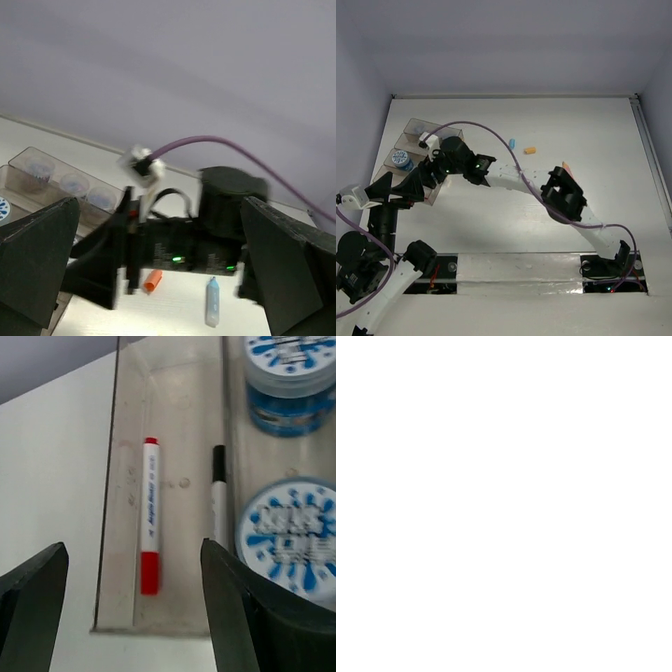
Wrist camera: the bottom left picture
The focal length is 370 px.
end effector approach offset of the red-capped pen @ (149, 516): 9.2 cm
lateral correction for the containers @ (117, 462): left
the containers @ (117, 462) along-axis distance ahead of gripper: 10.6 cm
